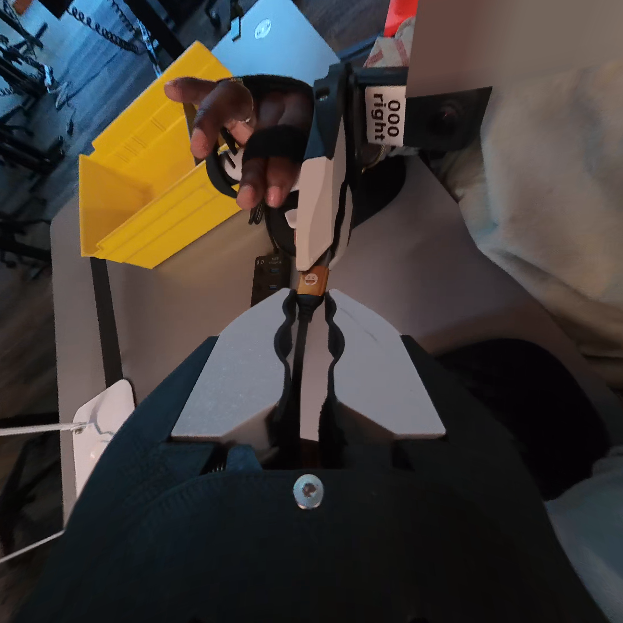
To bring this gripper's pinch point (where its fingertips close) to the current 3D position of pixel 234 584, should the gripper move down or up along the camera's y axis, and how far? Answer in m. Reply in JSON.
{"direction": "down", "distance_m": 0.050}

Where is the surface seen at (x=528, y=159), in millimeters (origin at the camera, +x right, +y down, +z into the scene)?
(175, -122, 210)

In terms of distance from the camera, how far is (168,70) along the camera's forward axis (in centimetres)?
37.2

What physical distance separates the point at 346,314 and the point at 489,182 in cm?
22.6

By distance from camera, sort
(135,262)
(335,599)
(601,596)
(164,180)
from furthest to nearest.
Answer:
(164,180) > (135,262) > (601,596) > (335,599)

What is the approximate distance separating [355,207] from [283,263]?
0.113m

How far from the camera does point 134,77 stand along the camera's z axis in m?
2.099

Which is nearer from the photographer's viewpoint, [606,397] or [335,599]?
[335,599]

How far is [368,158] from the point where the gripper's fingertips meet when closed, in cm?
18.3

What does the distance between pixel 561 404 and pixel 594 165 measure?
175 mm

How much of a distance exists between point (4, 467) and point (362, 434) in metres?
2.973

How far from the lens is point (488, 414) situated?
2.66 inches

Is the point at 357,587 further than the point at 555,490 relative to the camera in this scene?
No

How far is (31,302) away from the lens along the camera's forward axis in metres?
2.130

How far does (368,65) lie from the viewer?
0.835 feet

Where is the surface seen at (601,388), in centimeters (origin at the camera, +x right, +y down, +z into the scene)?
(23.4, 6.2, 21.1)

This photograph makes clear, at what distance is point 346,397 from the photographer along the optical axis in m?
0.072

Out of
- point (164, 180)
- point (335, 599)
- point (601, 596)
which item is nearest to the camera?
point (335, 599)

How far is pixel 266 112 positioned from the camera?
0.541 ft

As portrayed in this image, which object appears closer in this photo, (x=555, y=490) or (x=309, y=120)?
(x=309, y=120)

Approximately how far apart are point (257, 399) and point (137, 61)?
322.3 cm

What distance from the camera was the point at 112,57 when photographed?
7.602 feet

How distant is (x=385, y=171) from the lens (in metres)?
0.314

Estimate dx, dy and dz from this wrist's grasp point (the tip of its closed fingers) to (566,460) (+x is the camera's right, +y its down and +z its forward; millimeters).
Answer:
(193, 122, 53)

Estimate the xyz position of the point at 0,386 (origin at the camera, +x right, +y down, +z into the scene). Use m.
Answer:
(-2.470, 0.596, 2.073)

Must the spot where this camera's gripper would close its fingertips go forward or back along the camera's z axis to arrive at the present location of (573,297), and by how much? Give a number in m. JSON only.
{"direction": "forward", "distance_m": 0.077}
